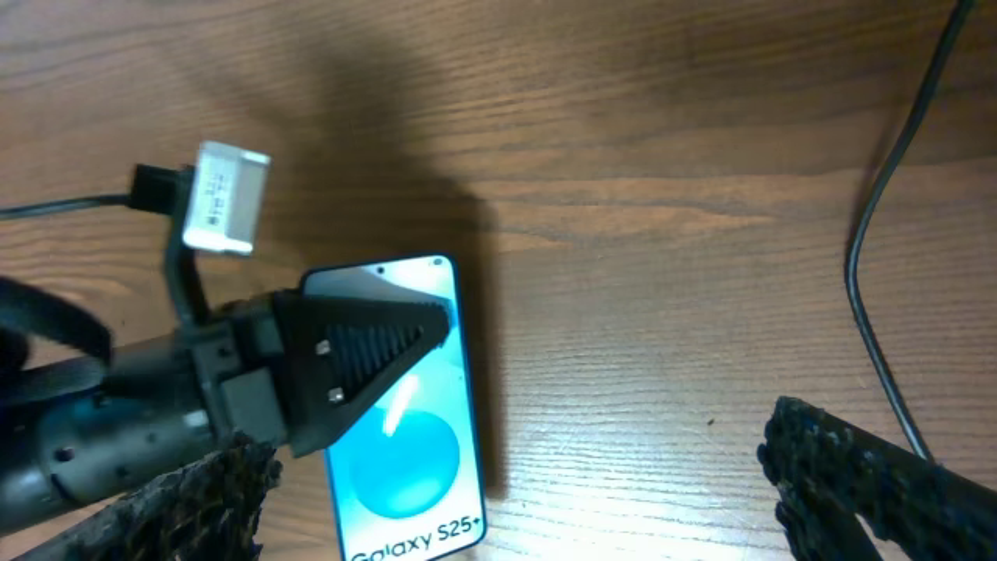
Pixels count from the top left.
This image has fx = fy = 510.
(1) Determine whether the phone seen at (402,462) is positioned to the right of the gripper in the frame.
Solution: no
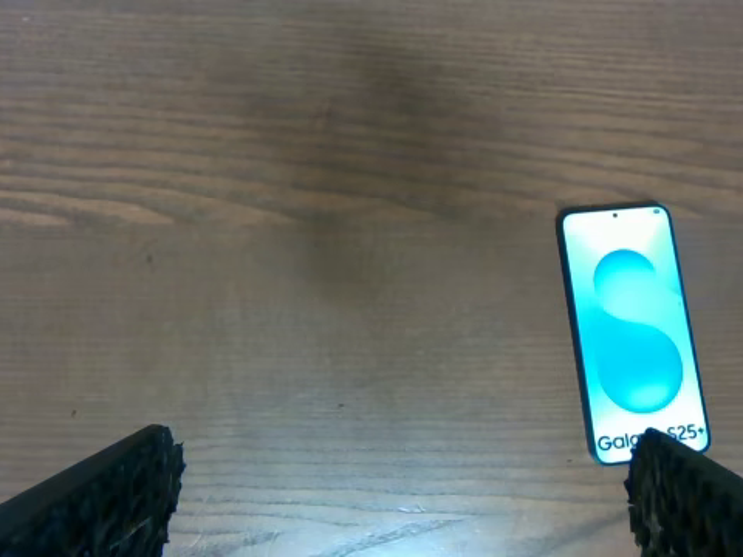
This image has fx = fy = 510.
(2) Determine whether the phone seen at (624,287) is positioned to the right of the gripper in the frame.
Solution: yes
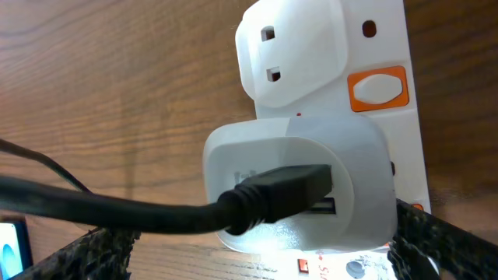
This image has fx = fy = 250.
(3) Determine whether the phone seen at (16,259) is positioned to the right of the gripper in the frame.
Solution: no
